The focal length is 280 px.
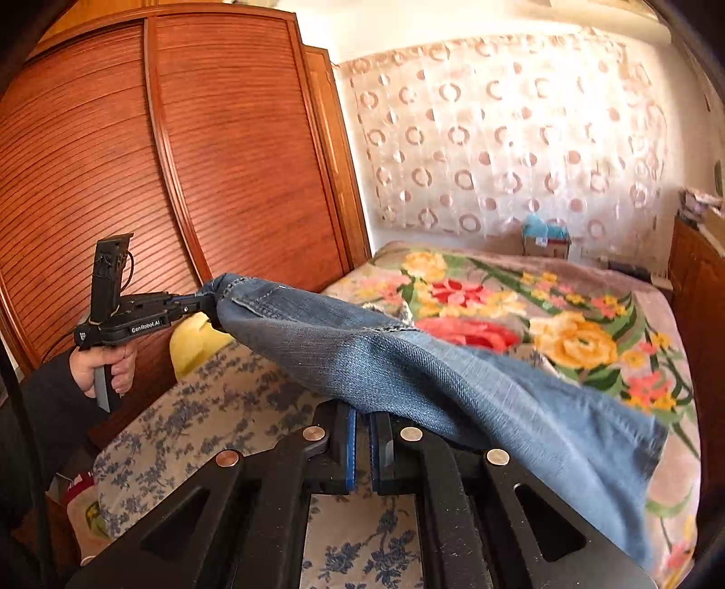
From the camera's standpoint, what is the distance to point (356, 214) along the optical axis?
219.2 centimetres

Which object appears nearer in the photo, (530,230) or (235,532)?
(235,532)

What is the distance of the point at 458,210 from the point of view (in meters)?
1.771

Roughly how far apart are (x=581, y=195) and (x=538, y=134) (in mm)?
450

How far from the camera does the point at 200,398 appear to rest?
37.8 cm

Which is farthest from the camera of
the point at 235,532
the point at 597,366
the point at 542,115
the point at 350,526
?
the point at 542,115

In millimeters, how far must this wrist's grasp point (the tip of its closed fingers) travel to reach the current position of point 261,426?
256

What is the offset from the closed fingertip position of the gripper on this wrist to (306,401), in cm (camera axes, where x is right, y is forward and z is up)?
(-7.1, 22.0, -8.3)

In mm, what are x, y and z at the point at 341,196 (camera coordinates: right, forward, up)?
(-90, 1285, 552)

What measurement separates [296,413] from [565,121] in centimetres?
190.7

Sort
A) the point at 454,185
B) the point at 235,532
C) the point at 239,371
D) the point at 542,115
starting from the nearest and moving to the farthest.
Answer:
1. the point at 235,532
2. the point at 239,371
3. the point at 542,115
4. the point at 454,185

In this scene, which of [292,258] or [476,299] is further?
[292,258]

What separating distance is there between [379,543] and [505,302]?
34.52 inches

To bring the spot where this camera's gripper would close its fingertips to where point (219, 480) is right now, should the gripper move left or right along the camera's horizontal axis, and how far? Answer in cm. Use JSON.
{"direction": "left", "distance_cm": 3.7}

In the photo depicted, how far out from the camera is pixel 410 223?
204.8 cm

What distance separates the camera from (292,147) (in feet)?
3.249

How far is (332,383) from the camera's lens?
10.1 cm

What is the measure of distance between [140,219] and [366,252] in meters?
1.876

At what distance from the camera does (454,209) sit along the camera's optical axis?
178.4 cm

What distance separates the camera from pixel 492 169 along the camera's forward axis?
147.8 cm

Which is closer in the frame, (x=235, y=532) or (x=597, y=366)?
(x=235, y=532)

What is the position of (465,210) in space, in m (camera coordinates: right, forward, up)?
(0.722, 1.737, 0.683)

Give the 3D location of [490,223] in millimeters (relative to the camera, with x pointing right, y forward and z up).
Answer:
(878, 1678, 580)

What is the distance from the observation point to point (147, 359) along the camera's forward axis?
0.714 meters

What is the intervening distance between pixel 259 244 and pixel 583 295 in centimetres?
123.1

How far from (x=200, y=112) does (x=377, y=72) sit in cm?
147.3

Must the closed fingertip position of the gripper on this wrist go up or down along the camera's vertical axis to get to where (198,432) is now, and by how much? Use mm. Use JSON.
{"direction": "down", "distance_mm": 135}
